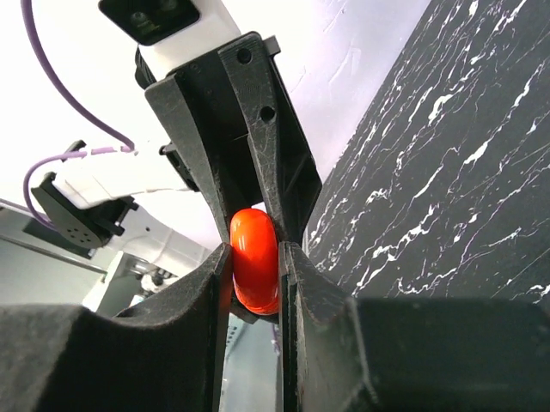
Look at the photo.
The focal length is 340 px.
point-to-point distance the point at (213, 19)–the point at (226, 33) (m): 0.010
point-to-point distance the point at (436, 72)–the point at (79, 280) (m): 3.291
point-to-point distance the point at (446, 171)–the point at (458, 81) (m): 0.125
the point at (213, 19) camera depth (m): 0.191
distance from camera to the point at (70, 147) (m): 0.440
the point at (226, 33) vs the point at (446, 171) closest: point at (226, 33)
